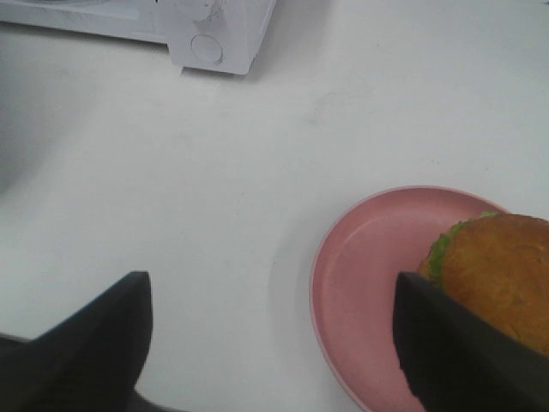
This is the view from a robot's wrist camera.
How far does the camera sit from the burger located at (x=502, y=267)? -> About 27.0 centimeters
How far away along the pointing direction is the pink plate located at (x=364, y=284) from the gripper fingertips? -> About 19.7 centimeters
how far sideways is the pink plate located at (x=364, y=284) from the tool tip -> Right by 7.8 centimeters
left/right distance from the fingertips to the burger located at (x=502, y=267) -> Right by 14.5 centimeters
